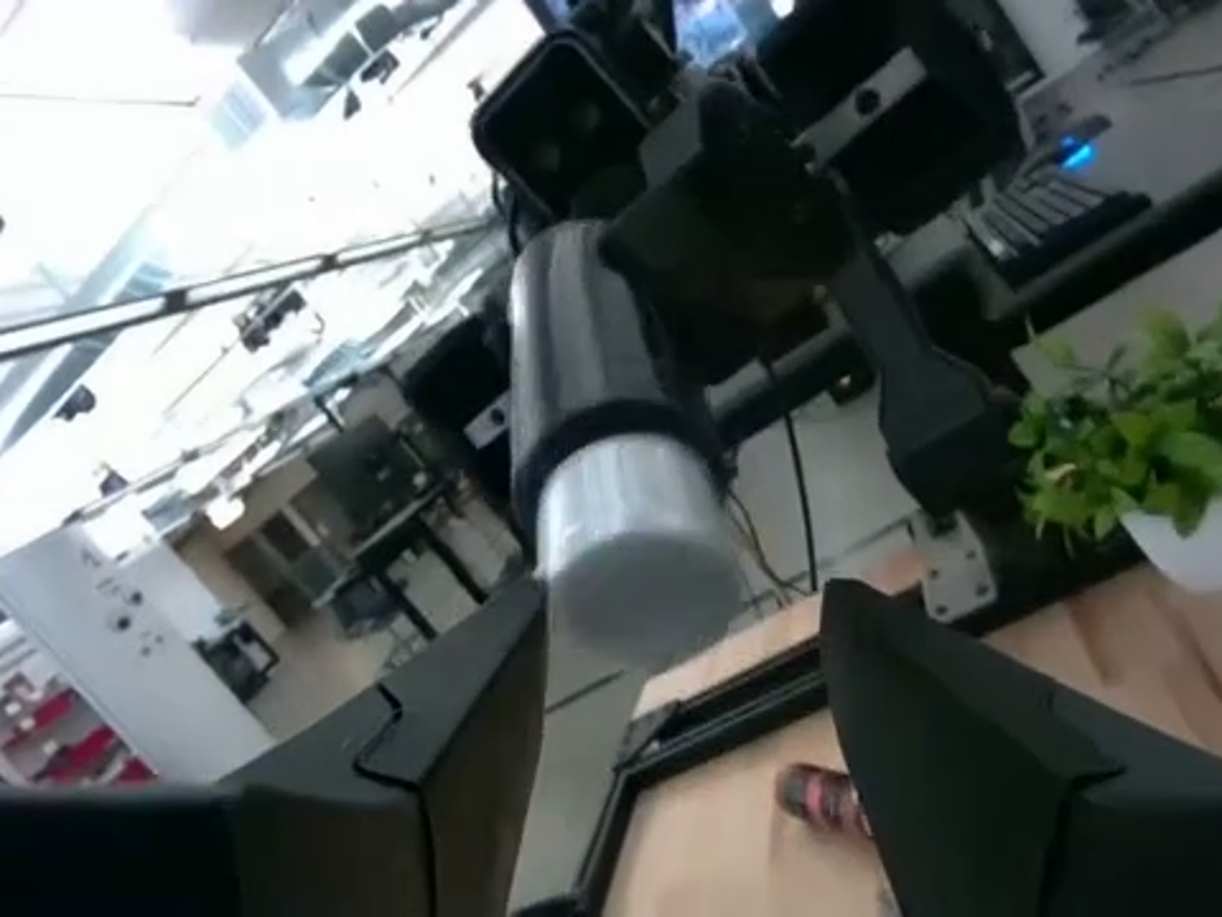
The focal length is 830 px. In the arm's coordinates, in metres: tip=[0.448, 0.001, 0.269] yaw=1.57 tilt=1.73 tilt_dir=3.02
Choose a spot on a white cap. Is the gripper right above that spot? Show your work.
White cap: pixel (619, 523)
Going straight down, the gripper lands at: (689, 610)
Offset right in the picture ≈ 0.001 m
Offset up in the picture ≈ -0.006 m (as if seen from straight overhead; perspective puts the point's pixel above the landing spot)
Picture right, in the arm's axes = (cos(yaw), sin(yaw)) = (cos(1.57), sin(1.57)) = (0.001, 1.000)
Picture up, in the arm's axes = (-sin(yaw), cos(yaw)) = (-1.000, 0.001)
Move = offset right × picture right + offset up × picture up = 0.001 × (0.001, 1.000) + (-0.006) × (-1.000, 0.001) = (0.006, 0.001) m
Goal = tip + move = (0.448, 0.001) + (0.006, 0.001) = (0.454, 0.002) m
Length of the move = √(0.006² + 0.001²) = 0.006 m
Lined up (within 0.02 m)? 0.006 < 0.02, so yes
